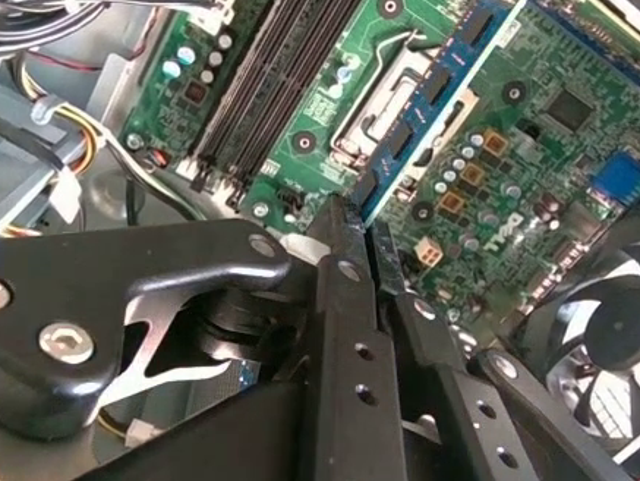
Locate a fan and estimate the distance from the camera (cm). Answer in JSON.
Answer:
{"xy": [631, 339], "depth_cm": 23.0}

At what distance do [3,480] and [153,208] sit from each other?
0.872 ft

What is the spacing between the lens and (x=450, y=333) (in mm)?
122

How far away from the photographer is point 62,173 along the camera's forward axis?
0.23 metres

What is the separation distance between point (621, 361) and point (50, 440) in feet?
0.73

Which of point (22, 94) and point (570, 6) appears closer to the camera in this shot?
point (570, 6)

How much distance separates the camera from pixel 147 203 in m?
0.32

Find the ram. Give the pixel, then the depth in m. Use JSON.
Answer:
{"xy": [456, 74], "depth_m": 0.156}

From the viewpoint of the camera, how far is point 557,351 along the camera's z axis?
27.0cm

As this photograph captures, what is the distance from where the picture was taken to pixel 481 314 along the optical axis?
34.7 centimetres

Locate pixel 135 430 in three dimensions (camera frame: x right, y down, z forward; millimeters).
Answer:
(-90, 92, 274)

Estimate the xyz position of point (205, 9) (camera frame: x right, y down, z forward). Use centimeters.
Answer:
(-4.6, -9.2, 23.6)

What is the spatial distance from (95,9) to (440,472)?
8.30 inches

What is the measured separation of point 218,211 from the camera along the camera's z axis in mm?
321

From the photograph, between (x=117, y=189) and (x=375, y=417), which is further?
(x=117, y=189)

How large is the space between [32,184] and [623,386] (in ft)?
0.79

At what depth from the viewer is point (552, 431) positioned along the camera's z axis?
4.06 inches

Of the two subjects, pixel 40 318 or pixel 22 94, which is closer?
pixel 40 318

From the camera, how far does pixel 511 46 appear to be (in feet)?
0.92
